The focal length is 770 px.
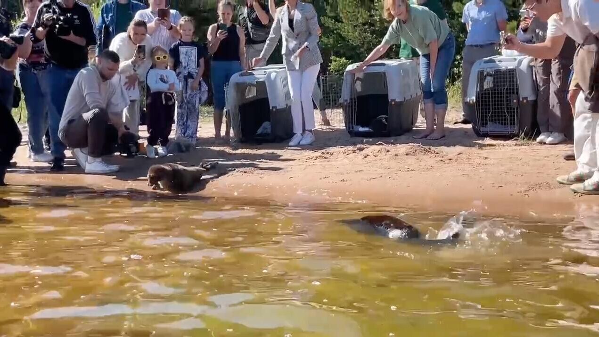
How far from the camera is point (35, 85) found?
8.18 m

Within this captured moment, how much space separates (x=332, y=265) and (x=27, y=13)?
5.85 metres

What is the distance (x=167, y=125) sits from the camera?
8438mm

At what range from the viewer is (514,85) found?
838 centimetres

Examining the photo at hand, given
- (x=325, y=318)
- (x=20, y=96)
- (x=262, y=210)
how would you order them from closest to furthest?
(x=325, y=318) → (x=262, y=210) → (x=20, y=96)

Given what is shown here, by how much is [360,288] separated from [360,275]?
0.24 metres

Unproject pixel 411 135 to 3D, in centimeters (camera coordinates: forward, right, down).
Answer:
(916, 133, -40)

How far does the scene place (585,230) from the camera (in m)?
4.72

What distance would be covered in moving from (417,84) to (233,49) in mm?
2362

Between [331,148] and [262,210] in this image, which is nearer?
[262,210]

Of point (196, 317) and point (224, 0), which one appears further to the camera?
point (224, 0)

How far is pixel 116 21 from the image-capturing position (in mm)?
9211

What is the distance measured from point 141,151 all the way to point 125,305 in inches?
201

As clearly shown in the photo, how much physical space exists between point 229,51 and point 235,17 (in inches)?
216

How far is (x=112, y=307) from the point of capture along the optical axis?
10.7 feet

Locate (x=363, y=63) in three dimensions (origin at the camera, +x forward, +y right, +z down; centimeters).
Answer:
(898, 74, -122)

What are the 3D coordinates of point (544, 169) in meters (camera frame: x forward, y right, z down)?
(6.74, 2.14, 0.01)

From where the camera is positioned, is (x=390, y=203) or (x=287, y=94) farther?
(x=287, y=94)

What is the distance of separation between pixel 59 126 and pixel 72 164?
24.4 inches

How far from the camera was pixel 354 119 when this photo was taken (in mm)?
9281

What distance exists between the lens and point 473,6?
9445mm

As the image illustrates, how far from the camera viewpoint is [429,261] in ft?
13.2

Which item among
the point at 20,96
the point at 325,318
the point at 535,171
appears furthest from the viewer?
the point at 20,96
